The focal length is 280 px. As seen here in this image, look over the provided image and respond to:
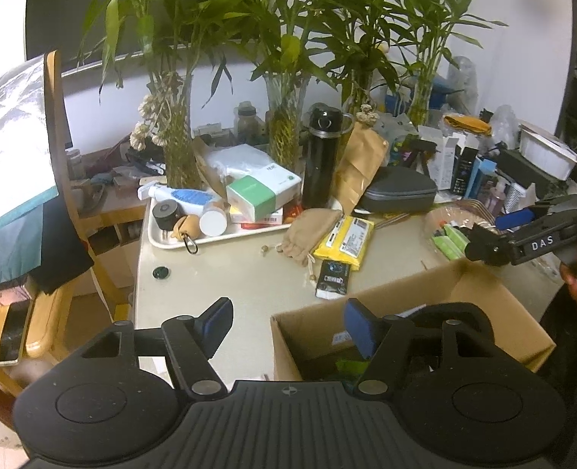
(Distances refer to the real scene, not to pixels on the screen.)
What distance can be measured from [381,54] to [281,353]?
29.91 inches

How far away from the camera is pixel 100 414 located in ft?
0.14

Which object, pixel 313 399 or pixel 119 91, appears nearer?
pixel 313 399

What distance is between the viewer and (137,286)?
0.44 m

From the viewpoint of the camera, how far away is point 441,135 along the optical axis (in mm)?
659

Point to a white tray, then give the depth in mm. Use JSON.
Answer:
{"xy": [216, 240], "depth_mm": 527}

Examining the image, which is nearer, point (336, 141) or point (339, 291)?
point (339, 291)

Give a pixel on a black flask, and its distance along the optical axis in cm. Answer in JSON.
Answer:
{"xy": [324, 153], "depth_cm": 53.7}

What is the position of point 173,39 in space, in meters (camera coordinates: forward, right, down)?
(0.411, -0.221, -0.376)

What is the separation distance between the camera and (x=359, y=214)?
0.64 meters

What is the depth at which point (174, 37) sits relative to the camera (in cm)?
40.6

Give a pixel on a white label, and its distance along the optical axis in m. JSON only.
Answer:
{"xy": [346, 238], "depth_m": 0.508}

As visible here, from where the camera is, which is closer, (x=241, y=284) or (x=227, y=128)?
(x=241, y=284)

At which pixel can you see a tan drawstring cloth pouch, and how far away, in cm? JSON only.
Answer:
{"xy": [308, 233], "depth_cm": 52.7}

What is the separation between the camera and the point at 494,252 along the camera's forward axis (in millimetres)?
200

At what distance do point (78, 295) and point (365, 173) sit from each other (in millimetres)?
1147

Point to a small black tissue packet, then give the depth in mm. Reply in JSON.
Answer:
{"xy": [332, 279], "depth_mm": 448}

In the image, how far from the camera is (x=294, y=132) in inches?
24.76

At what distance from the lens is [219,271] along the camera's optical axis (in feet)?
1.59

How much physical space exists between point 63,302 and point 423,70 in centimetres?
111.1

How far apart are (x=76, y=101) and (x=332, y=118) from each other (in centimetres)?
103.4

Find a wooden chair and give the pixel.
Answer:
[59, 168]

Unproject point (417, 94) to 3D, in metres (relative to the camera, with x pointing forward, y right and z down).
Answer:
(0.734, 0.402, -0.438)
